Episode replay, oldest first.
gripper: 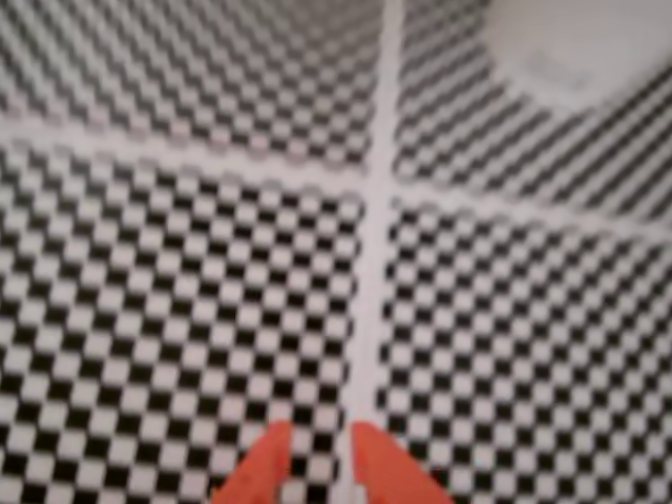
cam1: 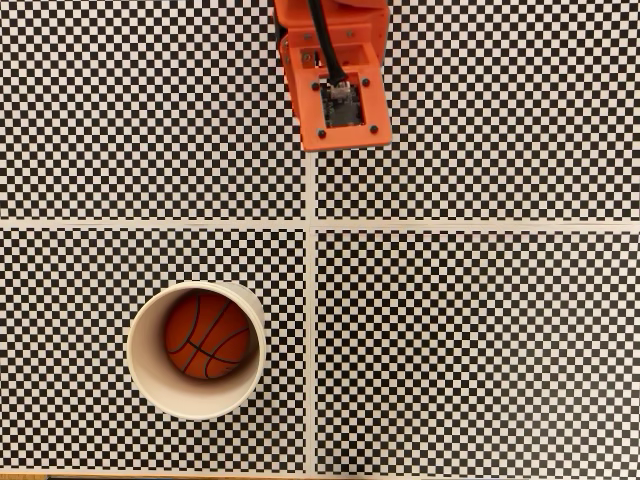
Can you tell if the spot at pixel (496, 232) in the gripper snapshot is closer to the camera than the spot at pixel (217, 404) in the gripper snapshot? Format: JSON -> {"value": false}
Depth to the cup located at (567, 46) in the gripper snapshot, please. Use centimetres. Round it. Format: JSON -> {"value_cm": 12}
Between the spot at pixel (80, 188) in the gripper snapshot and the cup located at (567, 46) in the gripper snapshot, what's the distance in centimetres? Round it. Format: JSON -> {"value_cm": 16}
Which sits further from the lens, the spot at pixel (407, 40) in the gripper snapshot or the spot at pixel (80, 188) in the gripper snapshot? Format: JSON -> {"value": "spot at pixel (407, 40) in the gripper snapshot"}
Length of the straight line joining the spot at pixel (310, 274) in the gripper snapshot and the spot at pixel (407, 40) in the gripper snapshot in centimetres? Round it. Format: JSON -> {"value_cm": 10}
